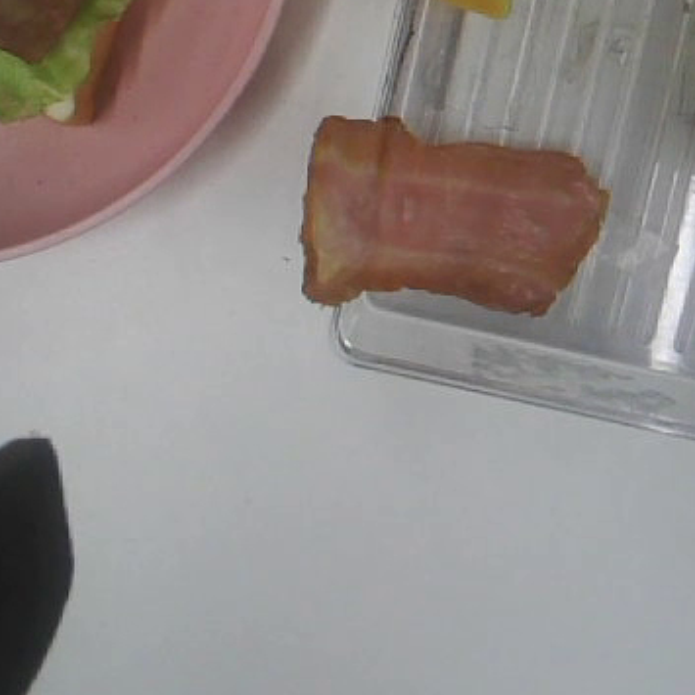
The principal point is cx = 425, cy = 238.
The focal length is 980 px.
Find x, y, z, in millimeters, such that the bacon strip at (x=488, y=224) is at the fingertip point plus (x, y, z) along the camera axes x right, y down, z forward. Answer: 18, -35, 158
